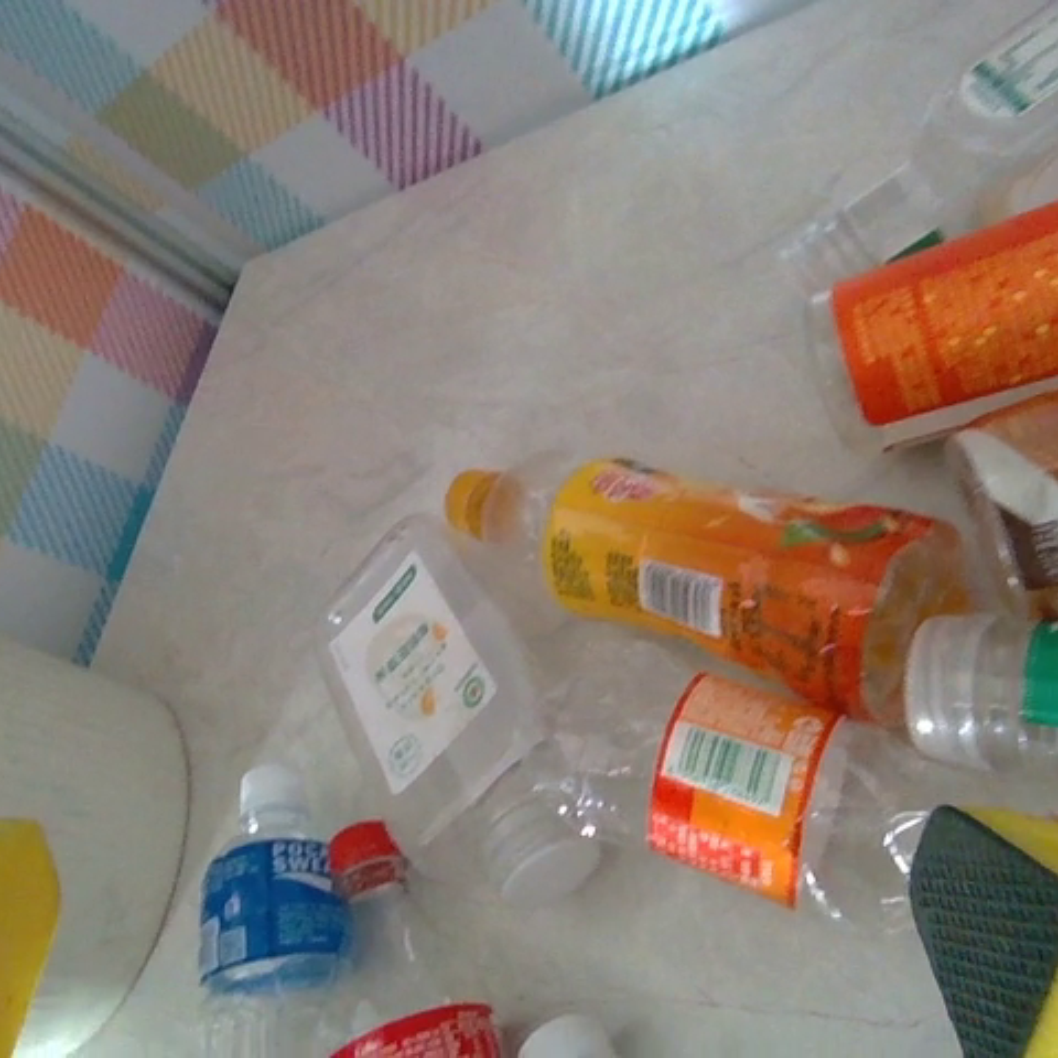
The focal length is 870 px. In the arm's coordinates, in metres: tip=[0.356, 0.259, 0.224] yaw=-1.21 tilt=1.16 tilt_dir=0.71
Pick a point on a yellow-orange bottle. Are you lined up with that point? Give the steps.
Yellow-orange bottle: at (812, 594)
Going straight down, the gripper lands at: (978, 994)
Offset right in the picture ~ 0.001 m
Offset up in the picture ~ 0.094 m
Picture right, in the arm's axes = (cos(yaw), sin(yaw)) = (cos(-1.21), sin(-1.21)) = (0.353, -0.936)
Picture up, in the arm's axes = (-sin(yaw), cos(yaw)) = (0.936, 0.353)
Move = offset right * picture right + offset up * picture up = 0.001 * (0.353, -0.936) + 0.094 * (0.936, 0.353) = (0.088, 0.032) m
New position = tip + move = (0.356, 0.259) + (0.088, 0.032) = (0.444, 0.291) m
Distance to move = sqrt(0.088**2 + 0.032**2) = 0.094 m
Lined up (within 0.02 m)? 0.094 >= 0.02, so no
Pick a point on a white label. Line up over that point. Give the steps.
White label: at (415, 673)
Going straight down, the gripper lands at: (978, 994)
Offset right in the picture ~ -0.160 m
Offset up in the picture ~ 0.121 m
Picture right, in the arm's axes = (cos(yaw), sin(yaw)) = (cos(-1.21), sin(-1.21)) = (0.353, -0.936)
Picture up, in the arm's axes = (-sin(yaw), cos(yaw)) = (0.936, 0.353)
Move = offset right * picture right + offset up * picture up = -0.160 * (0.353, -0.936) + 0.121 * (0.936, 0.353) = (0.057, 0.192) m
New position = tip + move = (0.356, 0.259) + (0.057, 0.192) = (0.413, 0.451) m
Distance to move = sqrt(0.057**2 + 0.192**2) = 0.200 m
Lined up before the move (within 0.02 m)? 0.200 >= 0.02, so no
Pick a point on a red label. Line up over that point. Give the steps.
Red label: at (439, 1023)
Going straight down, the gripper lands at: (978, 994)
Offset right in the picture ~ -0.147 m
Offset up in the picture ~ -0.002 m
Picture right, in the arm's axes = (cos(yaw), sin(yaw)) = (cos(-1.21), sin(-1.21)) = (0.353, -0.936)
Picture up, in the arm's axes = (-sin(yaw), cos(yaw)) = (0.936, 0.353)
Move = offset right * picture right + offset up * picture up = -0.147 * (0.353, -0.936) + (-0.002) * (0.936, 0.353) = (-0.054, 0.137) m
New position = tip + move = (0.356, 0.259) + (-0.054, 0.137) = (0.302, 0.396) m
Distance to move = sqrt((-0.054)**2 + 0.137**2) = 0.147 m
Lined up before the move (within 0.02 m)? 0.147 >= 0.02, so no
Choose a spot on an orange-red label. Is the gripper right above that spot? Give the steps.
Orange-red label: at (1041, 296)
Going straight down, the gripper lands at: (978, 994)
Offset right in the picture ~ 0.079 m
Offset up in the picture ~ 0.159 m
Picture right, in the arm's axes = (cos(yaw), sin(yaw)) = (cos(-1.21), sin(-1.21)) = (0.353, -0.936)
Picture up, in the arm's axes = (-sin(yaw), cos(yaw)) = (0.936, 0.353)
Move = offset right * picture right + offset up * picture up = 0.079 * (0.353, -0.936) + 0.159 * (0.936, 0.353) = (0.177, -0.018) m
New position = tip + move = (0.356, 0.259) + (0.177, -0.018) = (0.533, 0.241) m
Distance to move = sqrt(0.177**2 + (-0.018)**2) = 0.178 m
Lined up (within 0.02 m)? 0.178 >= 0.02, so no
